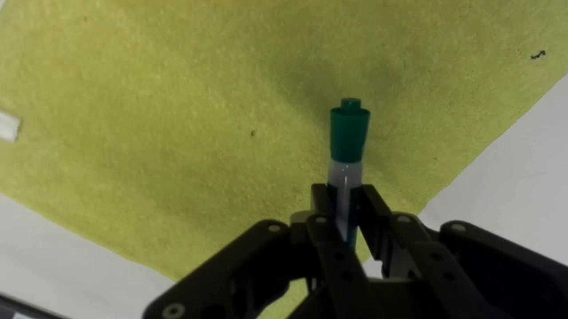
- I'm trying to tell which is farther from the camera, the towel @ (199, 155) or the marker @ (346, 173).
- The towel.
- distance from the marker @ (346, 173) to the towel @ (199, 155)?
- 12.7 cm.
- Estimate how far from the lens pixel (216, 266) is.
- 9.9 cm.
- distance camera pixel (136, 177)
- 24.3 cm.
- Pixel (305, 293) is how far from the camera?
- 30.4 cm.
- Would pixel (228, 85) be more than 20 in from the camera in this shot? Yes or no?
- No.
